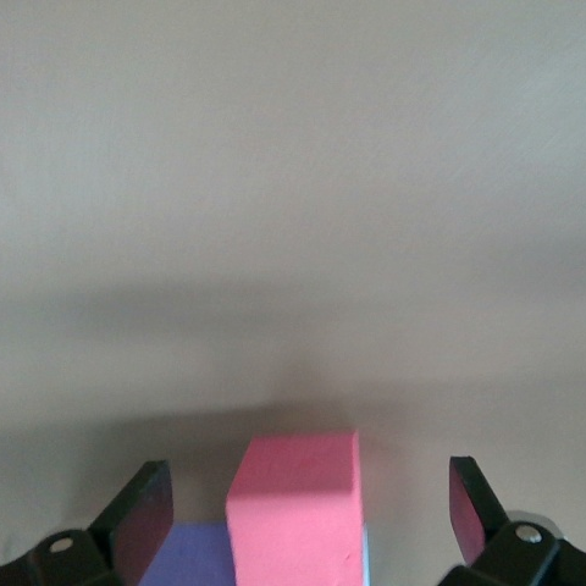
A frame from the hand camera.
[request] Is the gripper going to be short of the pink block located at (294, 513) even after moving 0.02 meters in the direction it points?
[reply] yes
